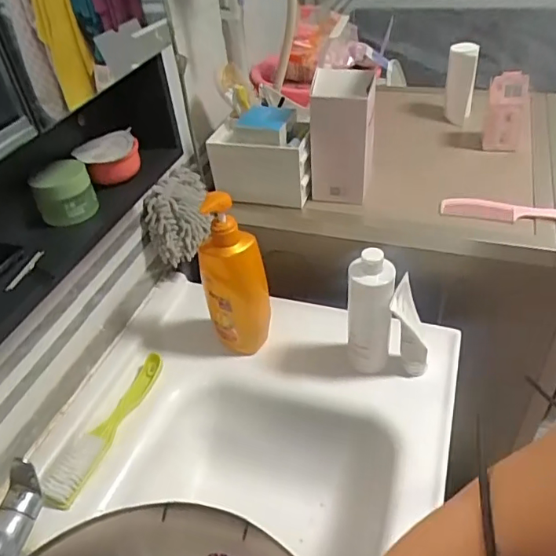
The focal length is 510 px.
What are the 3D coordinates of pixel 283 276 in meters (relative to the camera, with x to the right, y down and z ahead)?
(0.011, -0.002, 0.924)

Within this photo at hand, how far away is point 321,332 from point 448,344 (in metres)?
0.209

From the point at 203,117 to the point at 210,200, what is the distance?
367 mm

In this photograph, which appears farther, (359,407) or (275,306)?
(275,306)

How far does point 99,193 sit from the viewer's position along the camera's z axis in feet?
2.010

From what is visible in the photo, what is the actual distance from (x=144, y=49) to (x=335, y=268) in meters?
0.468

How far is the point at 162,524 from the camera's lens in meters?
0.562

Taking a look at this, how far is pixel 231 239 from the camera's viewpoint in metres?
0.678

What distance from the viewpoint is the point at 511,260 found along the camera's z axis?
2.501 ft

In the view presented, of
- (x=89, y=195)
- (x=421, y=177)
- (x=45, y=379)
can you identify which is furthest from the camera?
(x=421, y=177)

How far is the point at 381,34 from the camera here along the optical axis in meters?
1.767

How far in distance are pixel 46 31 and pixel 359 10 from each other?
4.780ft

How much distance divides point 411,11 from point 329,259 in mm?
1069

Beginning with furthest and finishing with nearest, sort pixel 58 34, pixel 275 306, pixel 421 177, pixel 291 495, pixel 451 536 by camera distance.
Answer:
pixel 58 34 → pixel 421 177 → pixel 275 306 → pixel 291 495 → pixel 451 536

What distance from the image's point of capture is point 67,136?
0.620 metres

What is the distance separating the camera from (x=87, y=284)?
71.0 centimetres

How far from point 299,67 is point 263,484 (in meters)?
0.770

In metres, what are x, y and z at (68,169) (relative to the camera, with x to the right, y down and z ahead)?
(-0.235, -0.122, 0.576)

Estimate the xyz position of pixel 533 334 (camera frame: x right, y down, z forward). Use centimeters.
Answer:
(40.6, 9.0, 81.5)

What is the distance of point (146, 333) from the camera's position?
2.711 ft

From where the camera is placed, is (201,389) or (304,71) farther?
(304,71)

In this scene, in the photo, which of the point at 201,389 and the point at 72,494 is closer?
the point at 72,494

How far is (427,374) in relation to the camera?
29.04 inches
